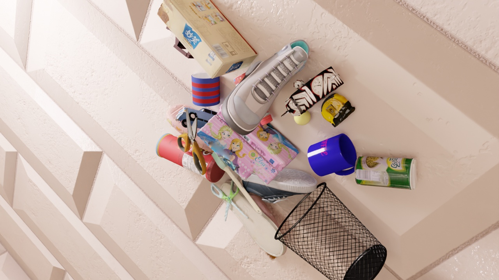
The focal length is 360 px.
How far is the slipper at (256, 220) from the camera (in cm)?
104.5
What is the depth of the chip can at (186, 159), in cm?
108.1
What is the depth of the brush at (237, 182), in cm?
98.3
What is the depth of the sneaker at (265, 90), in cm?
75.5
